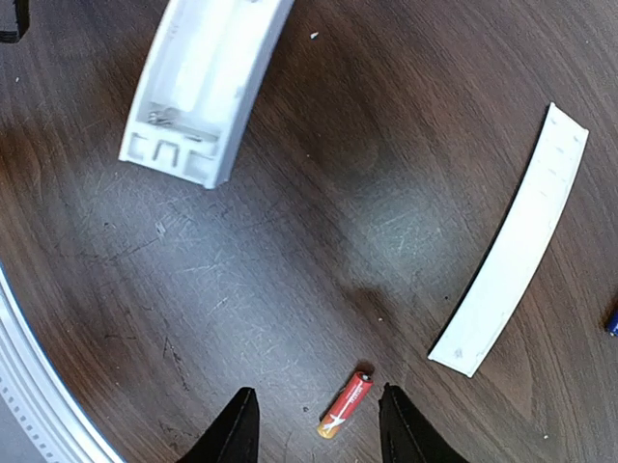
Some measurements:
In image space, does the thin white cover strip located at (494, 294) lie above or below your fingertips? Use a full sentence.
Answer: The thin white cover strip located at (494, 294) appears above the fingertips in the image.
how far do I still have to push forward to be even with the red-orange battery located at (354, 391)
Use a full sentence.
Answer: Ignoring sideways offset, the red-orange battery located at (354, 391) is ahead of the fingertips along the approach axis by 4.2 centimeters.
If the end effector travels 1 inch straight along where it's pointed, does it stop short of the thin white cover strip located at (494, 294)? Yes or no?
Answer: Yes.
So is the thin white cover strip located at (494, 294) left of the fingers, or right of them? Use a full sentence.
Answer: With the gripper as reference, the thin white cover strip located at (494, 294) sits to the right.
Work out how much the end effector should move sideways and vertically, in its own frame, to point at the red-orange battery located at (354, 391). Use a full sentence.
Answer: To center the red-orange battery located at (354, 391) on the tool axis, the gripper moves 1.9 centimeters to the right and 4.7 centimeters down.
